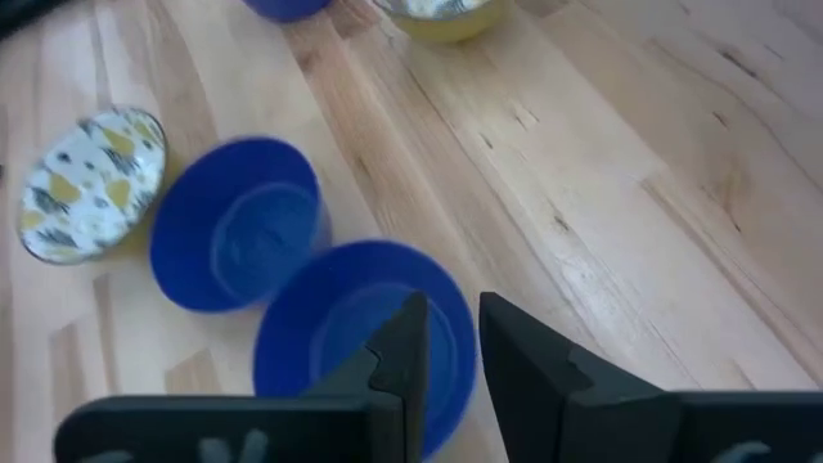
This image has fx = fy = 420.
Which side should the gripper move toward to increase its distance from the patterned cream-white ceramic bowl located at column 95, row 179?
right

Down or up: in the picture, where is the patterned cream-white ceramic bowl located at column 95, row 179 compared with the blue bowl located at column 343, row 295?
up

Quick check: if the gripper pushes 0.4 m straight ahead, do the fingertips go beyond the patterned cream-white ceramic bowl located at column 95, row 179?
yes

